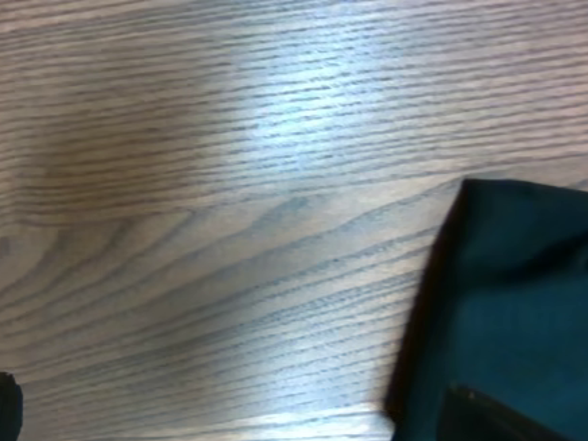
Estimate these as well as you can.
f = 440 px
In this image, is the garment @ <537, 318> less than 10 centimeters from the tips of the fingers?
No
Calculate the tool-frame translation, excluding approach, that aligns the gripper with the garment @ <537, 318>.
Right by 15.8 centimeters; down by 6.2 centimeters
